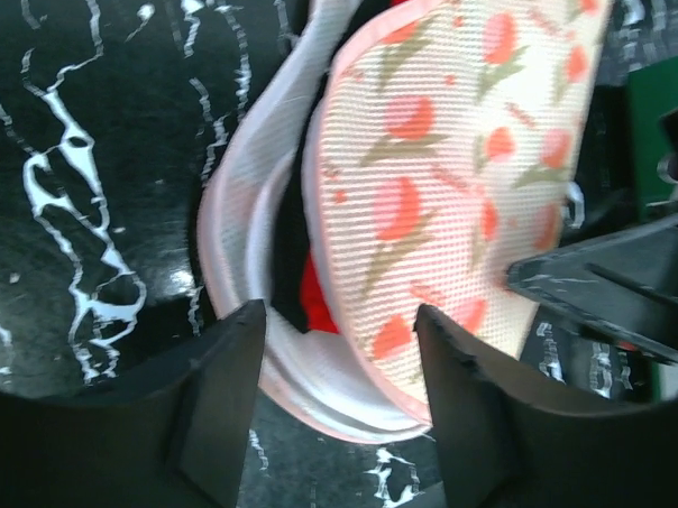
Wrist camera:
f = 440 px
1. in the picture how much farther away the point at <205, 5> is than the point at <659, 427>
6 inches
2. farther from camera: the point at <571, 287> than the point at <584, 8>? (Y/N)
N
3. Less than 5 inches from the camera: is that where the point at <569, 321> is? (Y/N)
N
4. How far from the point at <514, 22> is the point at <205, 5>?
6 inches
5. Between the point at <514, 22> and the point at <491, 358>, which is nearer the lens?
The point at <491, 358>
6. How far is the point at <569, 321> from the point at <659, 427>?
10 inches
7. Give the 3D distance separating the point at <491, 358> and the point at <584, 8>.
10 inches
